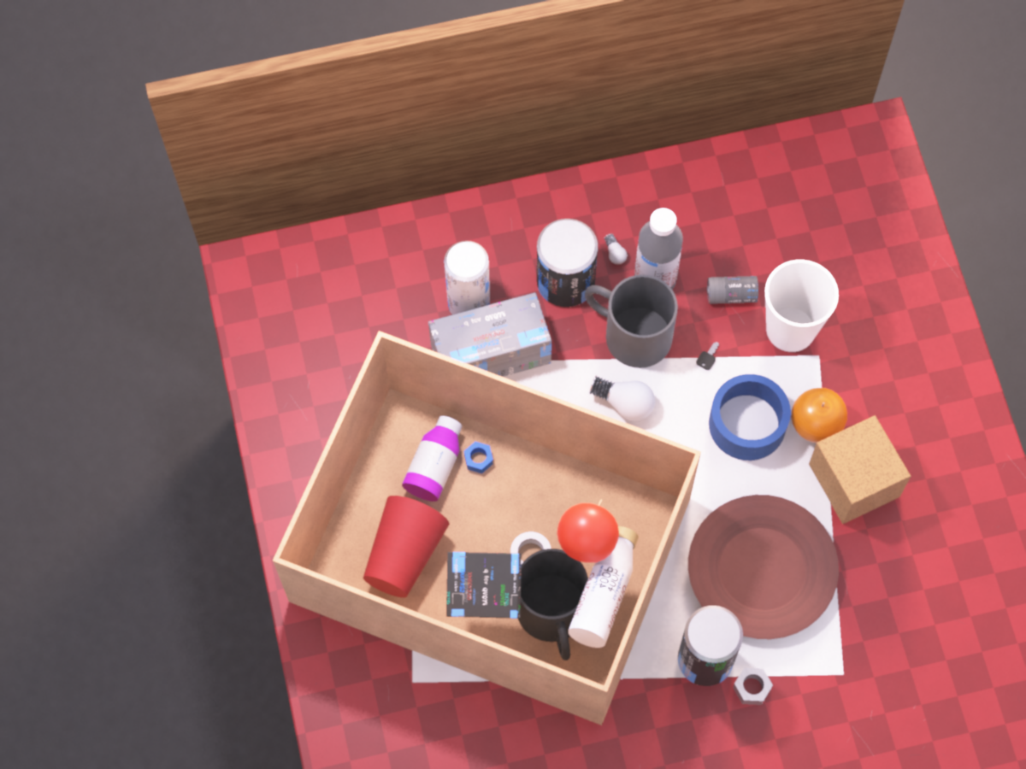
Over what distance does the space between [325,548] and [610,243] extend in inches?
20.82

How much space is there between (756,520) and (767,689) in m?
0.21

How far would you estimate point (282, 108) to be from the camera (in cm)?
256.6

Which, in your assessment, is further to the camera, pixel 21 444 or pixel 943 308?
pixel 21 444

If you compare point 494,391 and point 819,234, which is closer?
point 494,391

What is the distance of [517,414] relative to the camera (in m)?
2.50

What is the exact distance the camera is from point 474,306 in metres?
2.58

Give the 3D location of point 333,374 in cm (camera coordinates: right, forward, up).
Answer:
(-22.3, 260.8, 1.2)

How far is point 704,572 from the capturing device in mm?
2499

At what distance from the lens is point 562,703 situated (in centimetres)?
242.3

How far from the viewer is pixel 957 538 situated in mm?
2525

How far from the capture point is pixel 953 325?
8.618ft

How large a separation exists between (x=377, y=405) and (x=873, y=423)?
59.8 centimetres

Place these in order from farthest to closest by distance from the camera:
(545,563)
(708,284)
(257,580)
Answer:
(257,580) > (708,284) > (545,563)

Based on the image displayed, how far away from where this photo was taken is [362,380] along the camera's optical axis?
2.43 m

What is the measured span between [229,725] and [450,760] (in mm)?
897

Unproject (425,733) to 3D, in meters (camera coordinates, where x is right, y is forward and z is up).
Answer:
(-0.102, 2.442, -0.407)

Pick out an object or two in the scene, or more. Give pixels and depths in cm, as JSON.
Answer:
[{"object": "box", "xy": [483, 584], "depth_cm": 236.8}]
